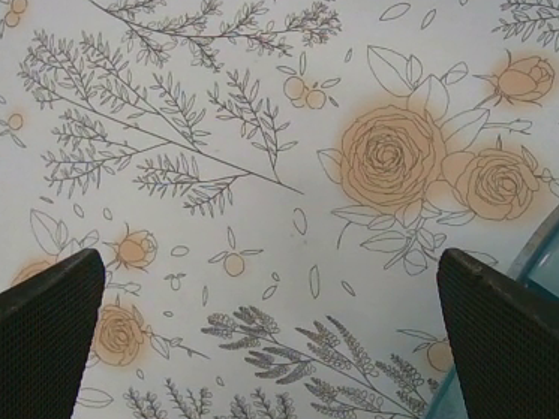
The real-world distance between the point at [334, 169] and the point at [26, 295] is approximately 14.6 centimeters.
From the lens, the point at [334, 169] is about 23.4 centimeters away.
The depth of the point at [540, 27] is 21.3 centimeters.
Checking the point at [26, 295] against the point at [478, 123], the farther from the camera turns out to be the point at [478, 123].
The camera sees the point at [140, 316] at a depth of 25.8 centimeters.
